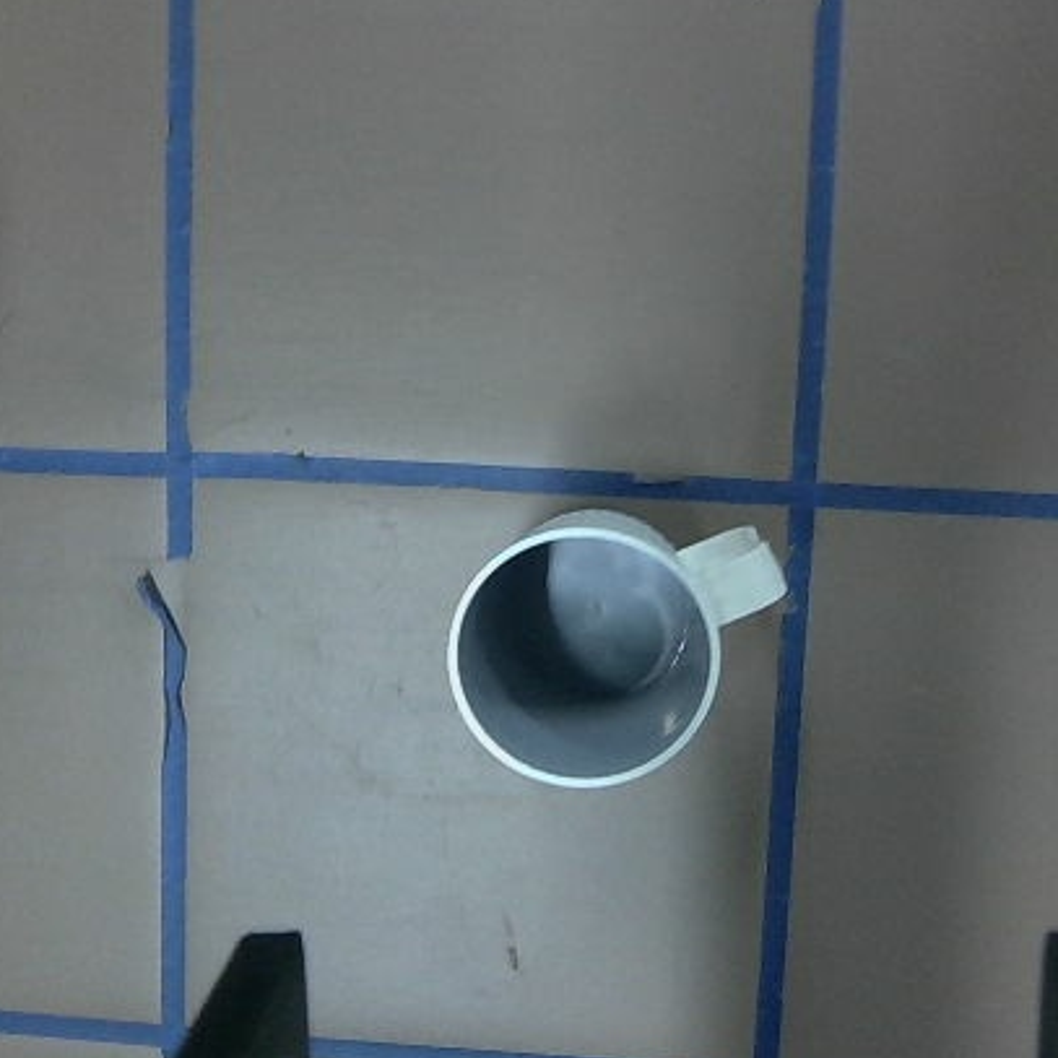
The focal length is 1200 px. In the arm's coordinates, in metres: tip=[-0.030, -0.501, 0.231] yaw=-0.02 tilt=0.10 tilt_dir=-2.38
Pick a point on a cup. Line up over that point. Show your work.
Cup: at (586, 651)
Spot straight below the gripper: (657, 573)
Gap right in the picture ≈ -0.024 m
Gap up in the picture ≈ -0.027 m
Picture right, in the arm's axes = (cos(yaw), sin(yaw)) = (cos(-0.02), sin(-0.02)) = (1.000, -0.020)
Picture up, in the arm's axes = (-sin(yaw), cos(yaw)) = (0.020, 1.000)
Move = gap right · picture right + gap up · picture up = -0.024 · (1.000, -0.020) + (-0.027) · (0.020, 1.000) = (-0.025, -0.027) m
New position = tip + move = (-0.030, -0.501) + (-0.025, -0.027) = (-0.055, -0.528) m
Distance to move = √((-0.025)² + (-0.027)²) = 0.037 m
Lined up before moving (within 0.02 m)? 0.037 ≥ 0.02, so no
